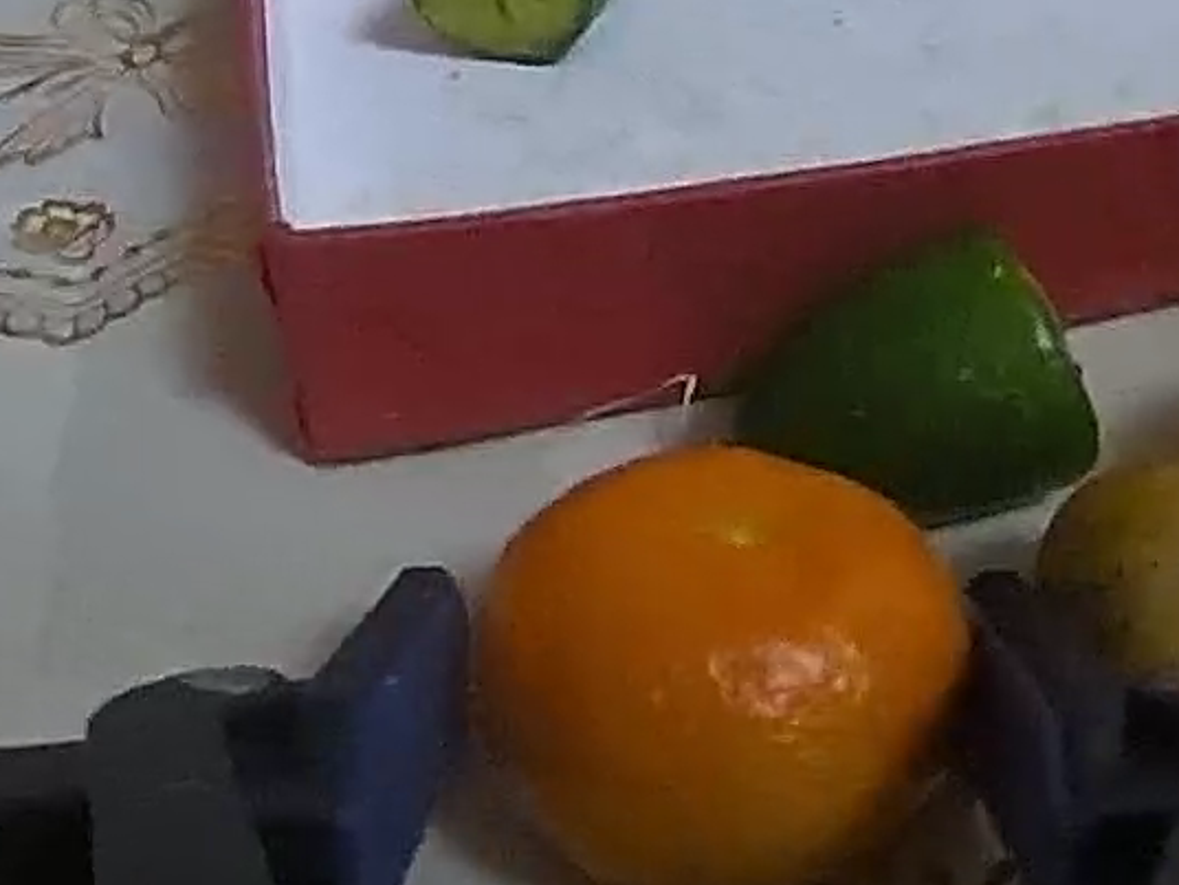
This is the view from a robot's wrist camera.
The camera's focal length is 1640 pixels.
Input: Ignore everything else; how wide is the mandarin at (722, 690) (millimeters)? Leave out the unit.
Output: 40
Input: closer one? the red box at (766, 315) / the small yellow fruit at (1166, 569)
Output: small yellow fruit
